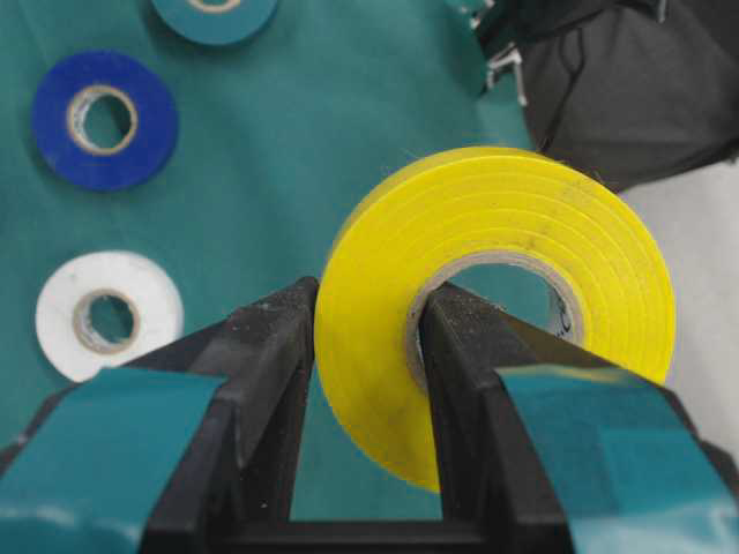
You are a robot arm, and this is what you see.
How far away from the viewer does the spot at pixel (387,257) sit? Approximately 0.137 metres.
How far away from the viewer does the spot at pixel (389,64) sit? Approximately 0.421 metres.
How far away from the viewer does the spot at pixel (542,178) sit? Approximately 0.131 metres.
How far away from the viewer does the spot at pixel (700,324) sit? Approximately 1.227 metres.
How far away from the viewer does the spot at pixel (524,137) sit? Approximately 0.428 metres.
